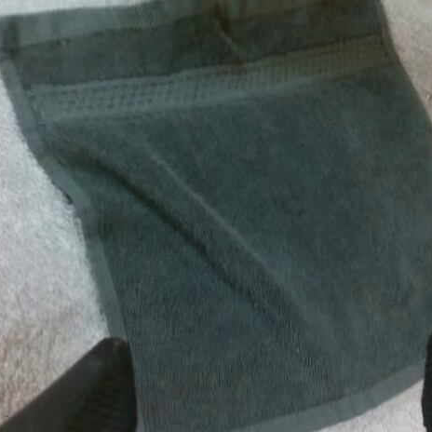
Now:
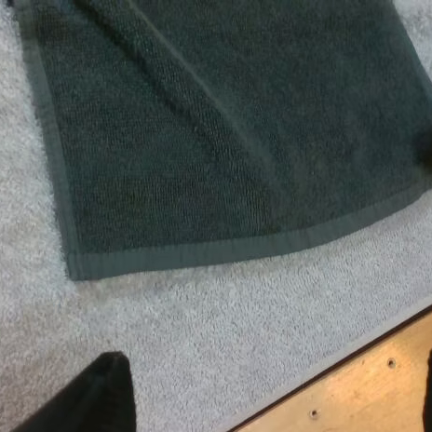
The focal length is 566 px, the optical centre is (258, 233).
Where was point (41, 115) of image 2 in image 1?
[106, 313]
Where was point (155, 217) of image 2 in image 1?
[220, 401]
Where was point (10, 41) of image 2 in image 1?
[73, 240]
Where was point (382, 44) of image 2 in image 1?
[429, 182]
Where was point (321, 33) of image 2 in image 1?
[370, 182]
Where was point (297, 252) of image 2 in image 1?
[361, 414]
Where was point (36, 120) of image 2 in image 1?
[101, 316]
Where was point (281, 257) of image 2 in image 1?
[345, 421]
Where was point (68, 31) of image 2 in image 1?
[129, 222]
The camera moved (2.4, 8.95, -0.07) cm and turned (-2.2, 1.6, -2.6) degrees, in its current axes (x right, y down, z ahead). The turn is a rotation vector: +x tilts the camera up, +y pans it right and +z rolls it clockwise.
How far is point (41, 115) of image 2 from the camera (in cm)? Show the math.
In image 1: (106, 313)
Lens distortion: small
Without the rotation = (106, 313) rotated by (2.2, -1.6, 2.6) degrees = (87, 284)
Disparity in y = 284 - 115 = 169 px
Pixels from centre = 284 - 233 = 51 px
Depth = (focal length * move down - pixels from centre * move ahead) / disparity = (566 * 8.95 - 51 * (-0.07)) / 169 = (5065.7 - (-3.57)) / 169 = 5069.27 / 169 = 30.0 cm
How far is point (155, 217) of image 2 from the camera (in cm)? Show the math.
In image 1: (220, 401)
Lens distortion: small
Without the rotation = (220, 401) rotated by (2.2, -1.6, 2.6) degrees = (198, 376)
Disparity in y = 376 - 217 = 159 px
Pixels from centre = 376 - 233 = 143 px
Depth = (focal length * move down - pixels from centre * move ahead) / disparity = (566 * 8.95 - 143 * (-0.07)) / 159 = (5065.7 - (-10.01)) / 159 = 5075.71 / 159 = 31.9 cm
